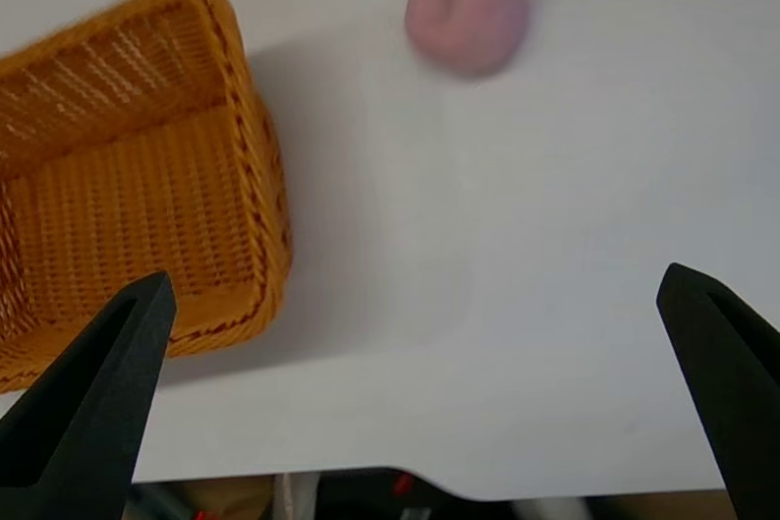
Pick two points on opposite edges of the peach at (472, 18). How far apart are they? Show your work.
Real size ≈ 7.3 cm
Endpoints: (404, 18), (529, 18)
Apparent size = 529 − 404 = 125 px
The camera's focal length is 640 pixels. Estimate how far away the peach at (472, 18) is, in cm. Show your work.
Distance from the camera = focal length × real size / apparent size = 640 × 7.3 / 125 = 37.4 cm
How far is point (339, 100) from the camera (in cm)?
41.6
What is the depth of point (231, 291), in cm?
41.6
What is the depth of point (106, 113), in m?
0.446
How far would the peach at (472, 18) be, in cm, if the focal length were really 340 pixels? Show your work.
Distance from the camera = focal length × real size / apparent size = 340 × 7.3 / 125 = 19.9 cm
